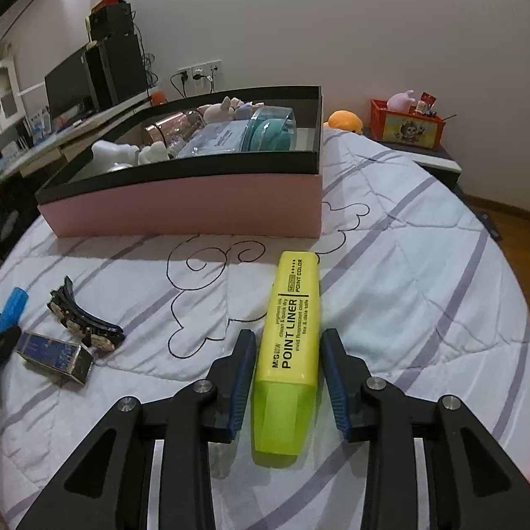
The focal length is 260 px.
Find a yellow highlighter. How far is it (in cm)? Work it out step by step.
Location: (287, 363)
Edge pixels: (259, 350), (318, 355)
Size in pixels = √((318 − 259)² + (355 − 350)²) = 59 px
Actual size ≈ 2.4 cm
Distance from the camera = focal length × actual size ÷ size in pixels = 260 × 2.4 ÷ 59 = 10.6 cm
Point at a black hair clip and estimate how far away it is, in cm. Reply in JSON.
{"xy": [98, 333], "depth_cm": 11.5}
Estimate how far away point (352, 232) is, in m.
0.161
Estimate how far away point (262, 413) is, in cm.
8.7
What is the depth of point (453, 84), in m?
0.812
